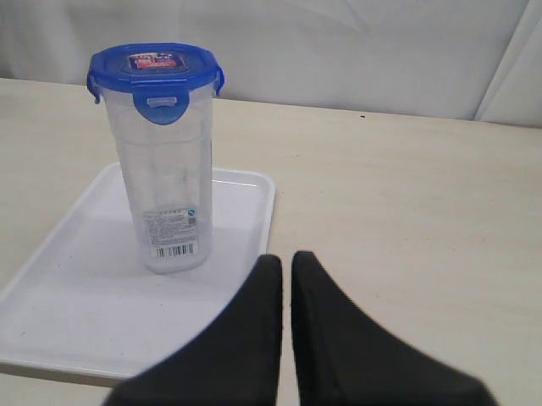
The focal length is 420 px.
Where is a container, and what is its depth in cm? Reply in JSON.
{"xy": [167, 181], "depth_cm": 30.5}
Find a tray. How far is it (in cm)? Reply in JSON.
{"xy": [69, 295], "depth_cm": 33.6}
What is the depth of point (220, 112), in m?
0.64
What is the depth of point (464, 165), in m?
0.56
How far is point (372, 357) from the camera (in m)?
0.06
